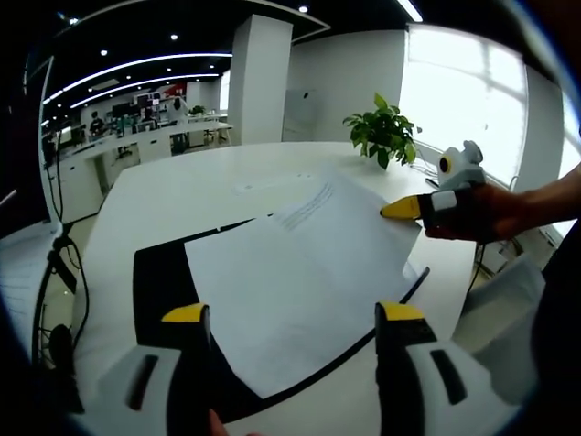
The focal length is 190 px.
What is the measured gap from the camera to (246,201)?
1.567ft

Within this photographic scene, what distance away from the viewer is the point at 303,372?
0.162m

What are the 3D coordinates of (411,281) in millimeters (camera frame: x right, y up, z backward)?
(203, -107, -266)

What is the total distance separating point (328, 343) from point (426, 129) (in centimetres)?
259.7

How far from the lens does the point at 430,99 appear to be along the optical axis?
5.115 feet

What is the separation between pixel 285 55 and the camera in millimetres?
2187

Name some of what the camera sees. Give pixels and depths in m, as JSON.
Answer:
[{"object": "page", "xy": [290, 274], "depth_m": 0.285}, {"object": "potted plant", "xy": [383, 136], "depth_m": 0.766}]

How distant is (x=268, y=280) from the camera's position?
0.895 ft

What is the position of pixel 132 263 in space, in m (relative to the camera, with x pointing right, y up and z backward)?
(-0.289, -0.083, -0.257)

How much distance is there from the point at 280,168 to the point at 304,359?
0.647m

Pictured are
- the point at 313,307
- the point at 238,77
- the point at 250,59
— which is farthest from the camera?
the point at 238,77

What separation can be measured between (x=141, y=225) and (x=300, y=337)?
1.337 feet

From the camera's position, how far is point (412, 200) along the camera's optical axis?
193mm

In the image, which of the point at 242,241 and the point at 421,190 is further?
the point at 421,190

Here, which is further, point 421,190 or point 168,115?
point 168,115

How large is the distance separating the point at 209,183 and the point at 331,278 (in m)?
0.467

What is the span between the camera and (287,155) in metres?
0.915

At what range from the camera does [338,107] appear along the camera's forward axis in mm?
2586
